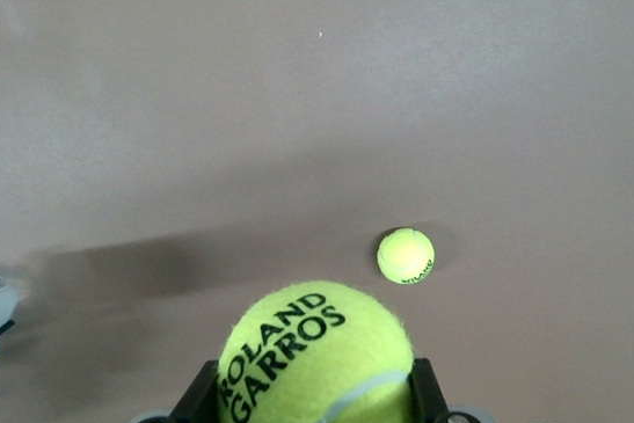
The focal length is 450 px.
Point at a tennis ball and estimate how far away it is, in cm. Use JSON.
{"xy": [317, 359], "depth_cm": 12.0}
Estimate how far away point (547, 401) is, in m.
0.618
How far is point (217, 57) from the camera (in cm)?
53.2
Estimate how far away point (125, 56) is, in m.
0.536
